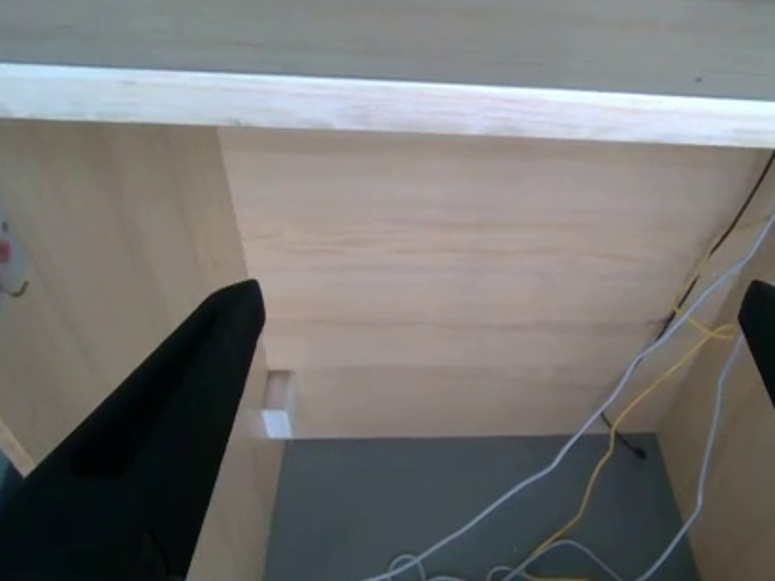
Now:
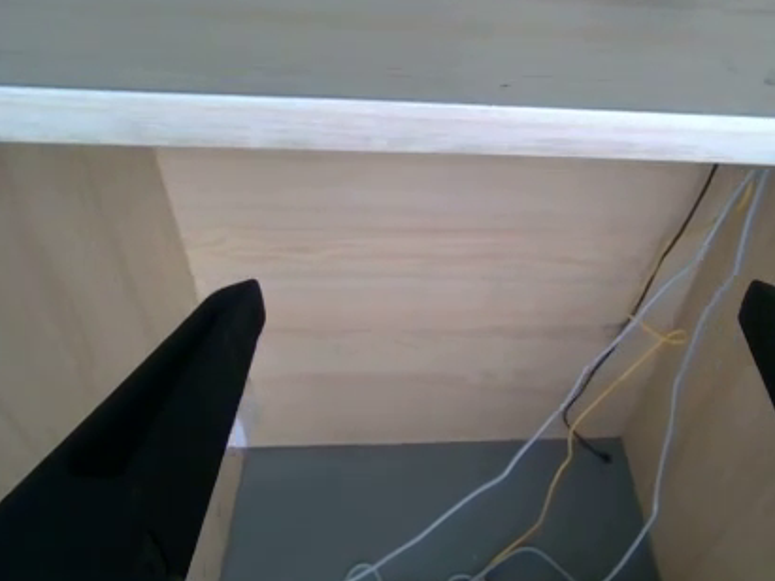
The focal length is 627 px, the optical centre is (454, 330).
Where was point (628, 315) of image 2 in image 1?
[674, 310]
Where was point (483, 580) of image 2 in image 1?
[524, 571]
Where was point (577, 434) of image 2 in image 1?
[617, 430]
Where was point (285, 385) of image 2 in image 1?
[330, 378]
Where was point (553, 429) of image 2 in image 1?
[595, 424]
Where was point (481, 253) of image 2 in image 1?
[533, 247]
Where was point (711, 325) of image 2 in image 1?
hidden
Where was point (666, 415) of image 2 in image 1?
[708, 410]
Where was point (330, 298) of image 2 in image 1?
[382, 292]
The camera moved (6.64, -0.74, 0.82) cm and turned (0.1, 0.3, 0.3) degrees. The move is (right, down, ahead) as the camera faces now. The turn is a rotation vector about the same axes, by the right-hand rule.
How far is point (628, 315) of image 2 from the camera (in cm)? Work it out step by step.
Same point in image 1: (674, 310)
Lens distortion: small
Corrected for the turn = (674, 310) rotated by (-0.1, -0.3, -0.3) degrees = (670, 310)
Shift in x = 670 − 628 = 42 px
Pixels from centre = 670 − 454 = 216 px
Depth = (focal length × move right − pixels from centre × move ahead) / shift = (627 × 6.64 − 216 × 0.82) / 42 = (4163.28 − 177.12) / 42 = 3986.16 / 42 = 94.9 cm
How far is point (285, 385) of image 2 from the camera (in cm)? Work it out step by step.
Same point in image 1: (330, 378)
Lens distortion: small
Corrected for the turn = (330, 378) rotated by (-0.1, -0.3, -0.3) degrees = (327, 380)
Shift in x = 327 − 285 = 42 px
Pixels from centre = 327 − 454 = -127 px
Depth = (focal length × move right − pixels from centre × move ahead) / shift = (627 × 6.64 − (-127) × 0.82) / 42 = (4163.28 − (-104.14)) / 42 = 4267.42 / 42 = 101.6 cm
